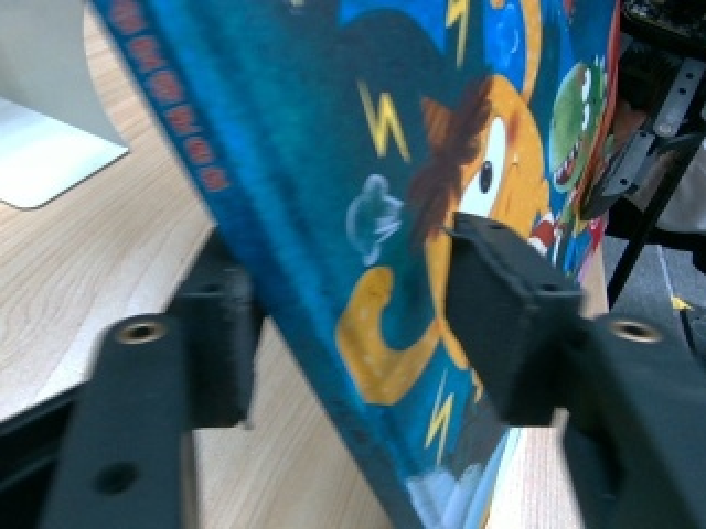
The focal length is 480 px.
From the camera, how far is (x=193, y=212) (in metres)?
0.285

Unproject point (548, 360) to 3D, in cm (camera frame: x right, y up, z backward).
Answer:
(3.2, -1.6, -8.0)

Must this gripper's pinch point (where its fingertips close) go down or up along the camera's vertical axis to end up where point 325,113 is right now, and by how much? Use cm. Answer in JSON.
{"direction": "up", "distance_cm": 2.6}

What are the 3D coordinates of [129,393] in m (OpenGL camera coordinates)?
(-0.029, -0.017, -0.060)

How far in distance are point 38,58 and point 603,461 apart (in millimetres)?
370

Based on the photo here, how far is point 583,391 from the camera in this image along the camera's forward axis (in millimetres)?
73

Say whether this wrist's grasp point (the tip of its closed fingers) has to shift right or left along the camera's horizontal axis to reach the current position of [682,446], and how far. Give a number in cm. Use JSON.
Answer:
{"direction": "right", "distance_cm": 3.3}

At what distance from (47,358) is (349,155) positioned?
18.3 cm

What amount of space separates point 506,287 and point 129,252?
0.223 metres

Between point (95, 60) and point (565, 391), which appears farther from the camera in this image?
point (95, 60)

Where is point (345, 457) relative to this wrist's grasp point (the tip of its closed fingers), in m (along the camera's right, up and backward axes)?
(-0.006, -0.077, -0.084)

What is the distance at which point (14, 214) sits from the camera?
0.254m

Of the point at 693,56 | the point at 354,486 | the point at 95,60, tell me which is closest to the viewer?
the point at 354,486

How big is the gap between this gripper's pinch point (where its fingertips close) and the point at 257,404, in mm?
116

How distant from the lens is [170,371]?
6.4 cm

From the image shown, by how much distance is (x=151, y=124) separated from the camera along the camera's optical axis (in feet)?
1.144

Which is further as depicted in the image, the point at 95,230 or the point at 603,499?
the point at 95,230

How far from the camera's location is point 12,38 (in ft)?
0.973

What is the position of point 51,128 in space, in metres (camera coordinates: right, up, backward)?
(-0.206, 0.093, -0.315)

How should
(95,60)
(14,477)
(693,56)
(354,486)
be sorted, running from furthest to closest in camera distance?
1. (95,60)
2. (693,56)
3. (354,486)
4. (14,477)

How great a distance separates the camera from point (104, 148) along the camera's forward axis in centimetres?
31.1

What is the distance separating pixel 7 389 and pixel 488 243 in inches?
7.69

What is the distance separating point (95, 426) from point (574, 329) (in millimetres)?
71

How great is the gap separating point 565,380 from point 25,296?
23.5 cm

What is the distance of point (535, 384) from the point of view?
8.1cm

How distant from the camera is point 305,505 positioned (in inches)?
7.01

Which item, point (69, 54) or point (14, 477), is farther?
point (69, 54)
